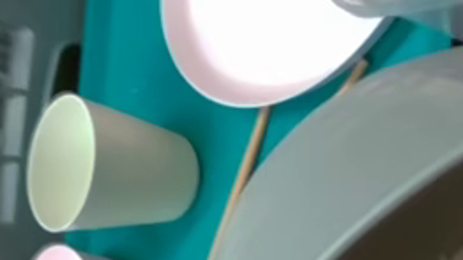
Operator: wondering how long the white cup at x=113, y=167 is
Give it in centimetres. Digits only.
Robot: 9.9
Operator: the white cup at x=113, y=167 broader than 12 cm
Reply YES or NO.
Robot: NO
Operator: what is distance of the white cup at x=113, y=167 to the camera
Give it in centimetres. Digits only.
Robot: 30.5
